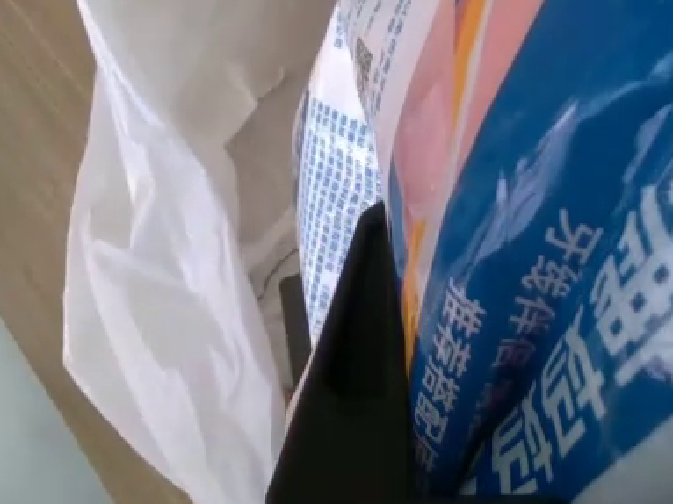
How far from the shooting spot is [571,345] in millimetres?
58

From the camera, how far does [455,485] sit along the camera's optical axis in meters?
0.079

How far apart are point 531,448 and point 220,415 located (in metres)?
0.130

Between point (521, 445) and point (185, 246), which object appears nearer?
point (521, 445)

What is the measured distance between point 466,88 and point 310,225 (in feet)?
0.275

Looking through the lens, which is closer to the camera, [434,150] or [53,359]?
[434,150]

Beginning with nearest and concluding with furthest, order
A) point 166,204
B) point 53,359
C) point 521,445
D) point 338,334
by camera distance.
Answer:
point 521,445 → point 338,334 → point 166,204 → point 53,359

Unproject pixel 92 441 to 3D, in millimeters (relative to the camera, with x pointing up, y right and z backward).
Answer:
(-96, -123, -299)

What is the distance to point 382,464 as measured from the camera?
74 millimetres

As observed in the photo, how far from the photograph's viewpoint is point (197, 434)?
17.8 cm

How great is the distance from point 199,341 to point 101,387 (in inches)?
2.48

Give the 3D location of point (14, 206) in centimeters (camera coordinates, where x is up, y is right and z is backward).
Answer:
(2.7, -18.8, -35.1)

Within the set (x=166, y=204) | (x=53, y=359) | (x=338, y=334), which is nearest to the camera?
(x=338, y=334)

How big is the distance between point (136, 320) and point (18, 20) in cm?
29.6

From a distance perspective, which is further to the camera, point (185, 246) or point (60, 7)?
point (60, 7)

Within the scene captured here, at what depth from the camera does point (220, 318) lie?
18.5 centimetres

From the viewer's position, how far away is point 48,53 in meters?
0.364

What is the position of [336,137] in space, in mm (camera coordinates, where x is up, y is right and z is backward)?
(26, 0, -131)

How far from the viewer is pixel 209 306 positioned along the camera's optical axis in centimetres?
18.2

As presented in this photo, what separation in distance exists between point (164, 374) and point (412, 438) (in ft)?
0.401

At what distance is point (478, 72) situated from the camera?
0.064m

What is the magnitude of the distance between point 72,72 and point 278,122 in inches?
6.04

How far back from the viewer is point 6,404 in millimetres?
1330
